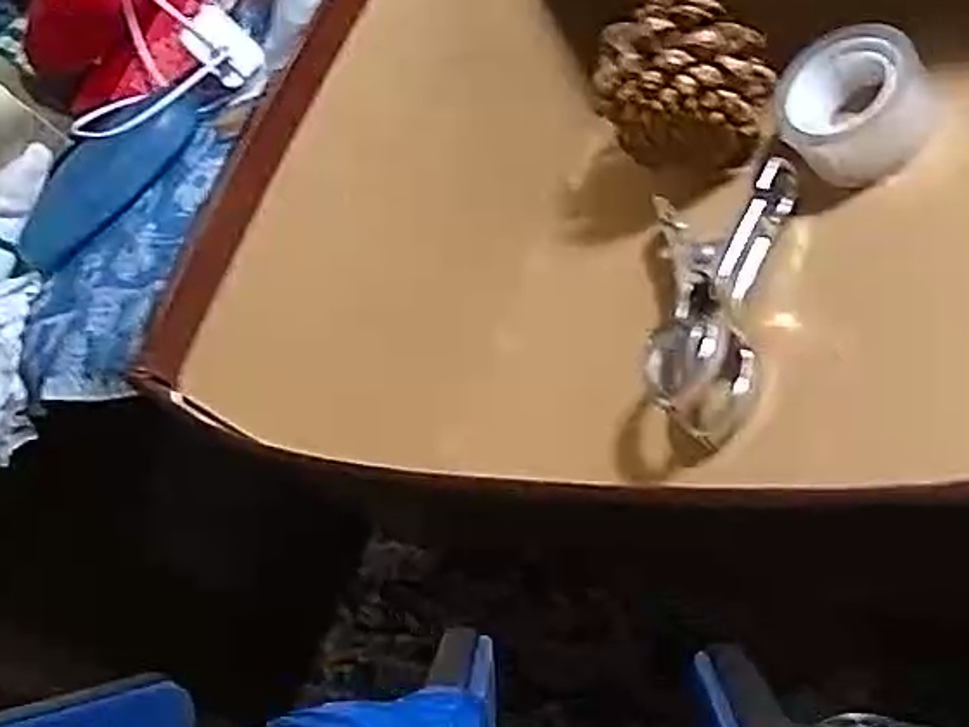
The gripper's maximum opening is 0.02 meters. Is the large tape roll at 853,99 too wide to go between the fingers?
yes

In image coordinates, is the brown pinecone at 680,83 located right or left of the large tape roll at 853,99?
left

